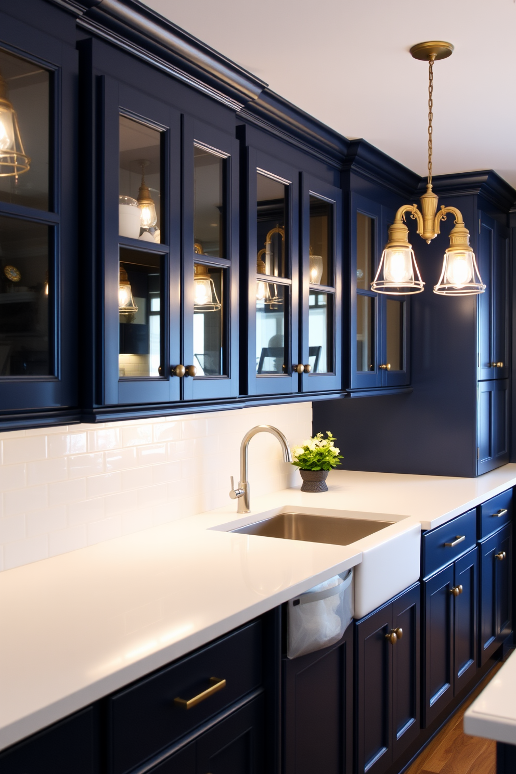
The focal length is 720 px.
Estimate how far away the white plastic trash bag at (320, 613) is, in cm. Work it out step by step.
Opposite edges: (352, 569), (289, 658)
True span ~ 30.0 cm
Span in pixels = sqrt((352 - 289)**2 + (658 - 569)**2) = 109 px
Distance from the camera = focal length * true span / span in pixels = 720 * 30.0 / 109 = 198.2 cm
